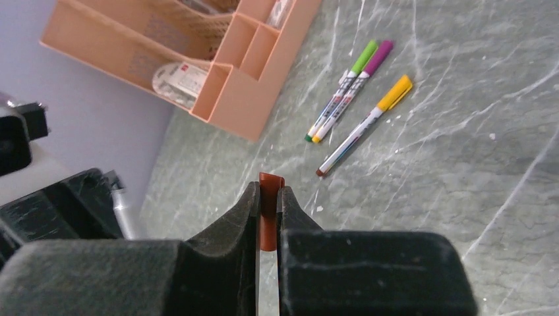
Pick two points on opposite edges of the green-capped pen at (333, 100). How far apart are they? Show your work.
Physical span ≈ 13.9 cm
Edges: (306, 140), (375, 42)
Span in pixels = √((375 − 306)² + (140 − 42)²) = 120 px
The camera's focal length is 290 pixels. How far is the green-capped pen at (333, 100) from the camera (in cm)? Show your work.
Distance = focal length × physical span ÷ span in pixels = 290 × 13.9 ÷ 120 = 33.6 cm
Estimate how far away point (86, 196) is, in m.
0.178
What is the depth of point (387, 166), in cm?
28.6
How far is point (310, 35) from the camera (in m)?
0.428
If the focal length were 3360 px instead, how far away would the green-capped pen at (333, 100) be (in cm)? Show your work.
Distance = focal length × physical span ÷ span in pixels = 3360 × 13.9 ÷ 120 = 389.2 cm
